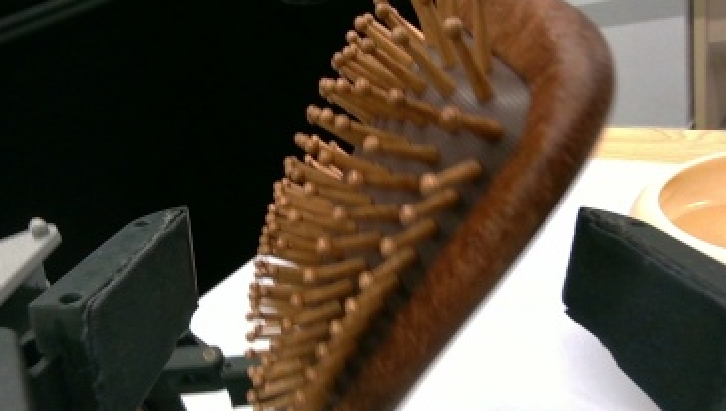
For this photo, is the point at x=228, y=168 or the point at x=16, y=204 closer to the camera?
the point at x=16, y=204
For this photo, is the point at x=46, y=302 or the point at x=100, y=14 closer to the camera?
the point at x=46, y=302
For this photo, is the point at x=485, y=328 or the point at x=715, y=40 closer to the camera?
the point at x=485, y=328
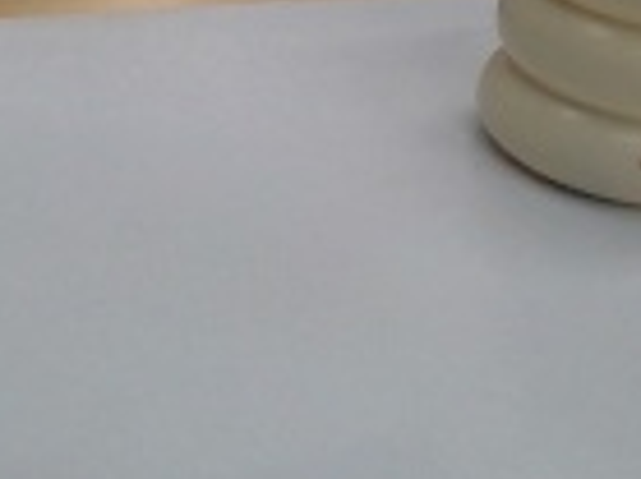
For this photo, is the point at x=140, y=71 or the point at x=564, y=52 closer to the camera?
the point at x=564, y=52
For this photo, is the point at x=403, y=112 or the point at x=380, y=416 closer to the camera?
the point at x=380, y=416
For this photo, is the point at x=518, y=140 or the point at x=172, y=370 closer to the camera?
the point at x=172, y=370
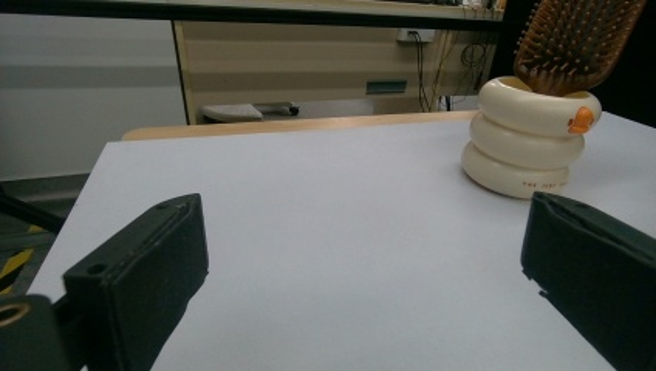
For this photo, is the point at x=444, y=65 or the point at x=20, y=133 closer to the camera?
the point at x=20, y=133
For this photo, is the point at x=16, y=249 or the point at x=223, y=224 closer to the camera?
the point at x=223, y=224
For this photo, is the point at x=567, y=240 or the point at x=53, y=268 closer to the camera?
the point at x=567, y=240
